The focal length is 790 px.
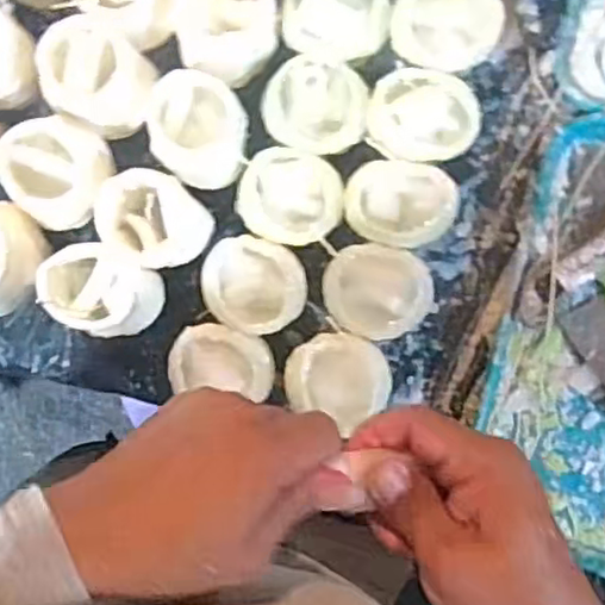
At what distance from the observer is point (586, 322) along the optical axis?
0.636 meters

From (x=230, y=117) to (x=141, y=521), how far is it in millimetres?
340

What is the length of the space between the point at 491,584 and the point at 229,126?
366 mm

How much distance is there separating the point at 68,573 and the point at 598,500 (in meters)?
0.474

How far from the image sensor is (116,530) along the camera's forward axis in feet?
1.029

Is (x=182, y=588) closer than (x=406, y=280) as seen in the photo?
Yes

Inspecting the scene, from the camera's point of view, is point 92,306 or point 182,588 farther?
point 92,306

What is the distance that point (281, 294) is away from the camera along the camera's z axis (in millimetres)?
588

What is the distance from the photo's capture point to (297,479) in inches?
13.39

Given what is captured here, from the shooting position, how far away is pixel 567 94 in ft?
2.055

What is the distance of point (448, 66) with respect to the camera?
59.7 cm

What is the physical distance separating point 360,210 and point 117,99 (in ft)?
0.658

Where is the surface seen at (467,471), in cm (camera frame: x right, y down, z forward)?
(7.1, 7.4, 35.4)

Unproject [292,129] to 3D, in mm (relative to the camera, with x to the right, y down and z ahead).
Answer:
(-9, -131, 599)

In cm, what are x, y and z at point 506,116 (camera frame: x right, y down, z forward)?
(16.0, -14.9, 64.4)

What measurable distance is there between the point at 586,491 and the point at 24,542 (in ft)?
1.560

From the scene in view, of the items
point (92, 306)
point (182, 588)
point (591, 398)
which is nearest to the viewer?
point (182, 588)

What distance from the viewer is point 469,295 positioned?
2.119 feet

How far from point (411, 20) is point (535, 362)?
0.916 ft

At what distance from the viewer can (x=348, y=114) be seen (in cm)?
59.6

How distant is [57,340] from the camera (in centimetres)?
64.5

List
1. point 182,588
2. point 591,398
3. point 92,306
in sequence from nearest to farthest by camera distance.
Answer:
point 182,588 < point 92,306 < point 591,398
